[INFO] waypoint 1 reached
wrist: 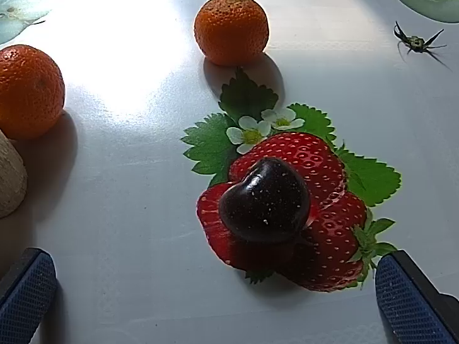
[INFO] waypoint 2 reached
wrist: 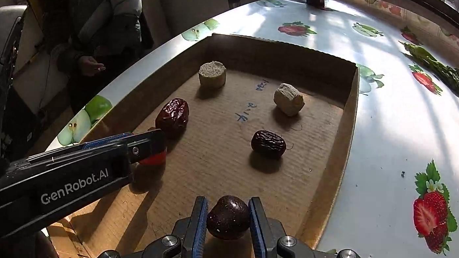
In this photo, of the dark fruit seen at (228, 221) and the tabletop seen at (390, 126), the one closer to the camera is the dark fruit.
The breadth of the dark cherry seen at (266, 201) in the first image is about 2.5 cm.
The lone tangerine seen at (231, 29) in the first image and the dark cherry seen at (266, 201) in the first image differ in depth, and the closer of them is the dark cherry.
